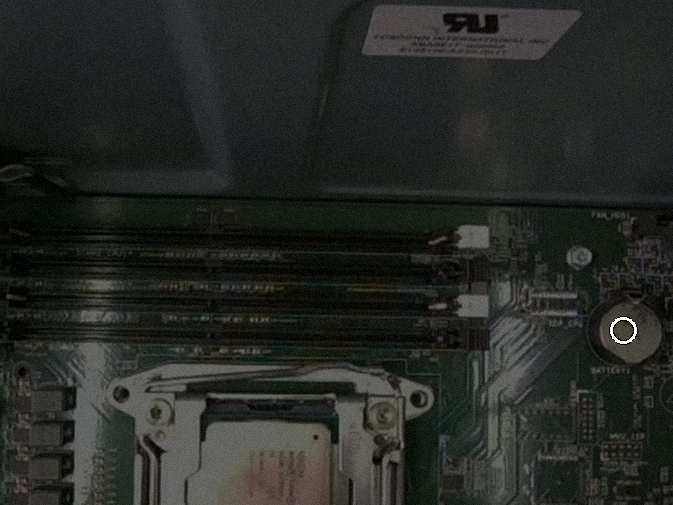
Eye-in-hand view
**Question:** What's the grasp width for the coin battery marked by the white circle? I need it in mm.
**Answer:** 23

